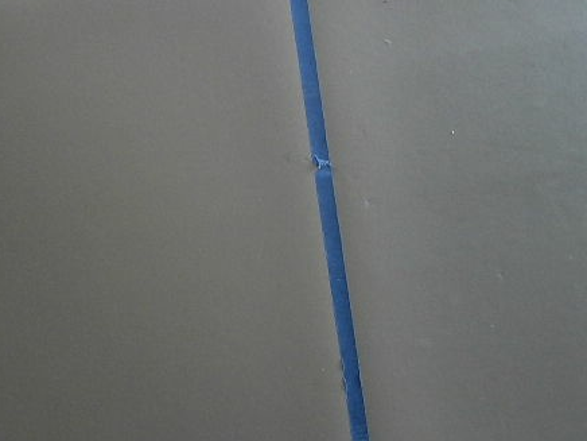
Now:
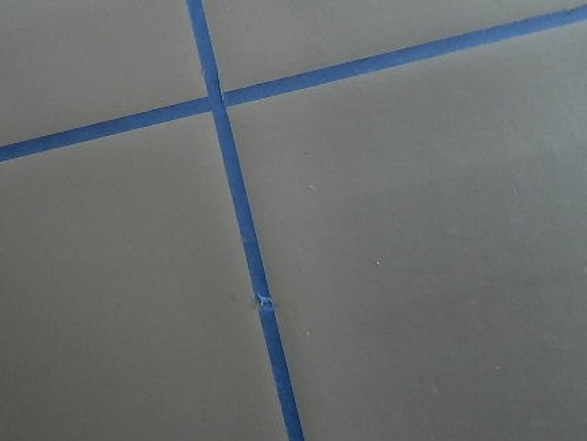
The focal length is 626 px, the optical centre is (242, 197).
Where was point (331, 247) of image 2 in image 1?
[402, 110]
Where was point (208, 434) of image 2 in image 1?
[247, 303]
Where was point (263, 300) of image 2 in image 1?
[321, 162]
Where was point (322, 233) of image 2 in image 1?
[393, 94]
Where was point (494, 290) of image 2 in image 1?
[578, 172]
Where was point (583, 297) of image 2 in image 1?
out of view
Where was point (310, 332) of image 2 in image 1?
[369, 202]
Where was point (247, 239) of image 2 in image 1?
[309, 94]
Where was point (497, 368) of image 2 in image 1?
[571, 258]
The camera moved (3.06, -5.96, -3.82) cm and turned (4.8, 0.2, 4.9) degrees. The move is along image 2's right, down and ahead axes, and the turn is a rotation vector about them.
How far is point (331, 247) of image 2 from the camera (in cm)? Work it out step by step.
Same point in image 1: (402, 110)
Lens distortion: small
Corrected for the turn = (402, 110) rotated by (-4.8, -0.2, -4.9) degrees = (393, 150)
Parallax in y = 150 - 247 = -97 px
Pixels from centre = 150 - 197 = -47 px
Depth = (focal length * move down - pixels from centre * move ahead) / parallax = (626 * (-5.96) - (-47) * (-3.82)) / (-97) = (-3730.96 - 179.54) / (-97) = -3910.5 / (-97) = 40.3 cm
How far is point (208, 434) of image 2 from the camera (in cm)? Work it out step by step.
Same point in image 1: (247, 303)
Lens distortion: small
Corrected for the turn = (247, 303) rotated by (-4.8, -0.2, -4.9) degrees = (256, 357)
Parallax in y = 357 - 434 = -77 px
Pixels from centre = 357 - 197 = 160 px
Depth = (focal length * move down - pixels from centre * move ahead) / parallax = (626 * (-5.96) - 160 * (-3.82)) / (-77) = (-3730.96 - (-611.2)) / (-77) = -3119.76 / (-77) = 40.5 cm
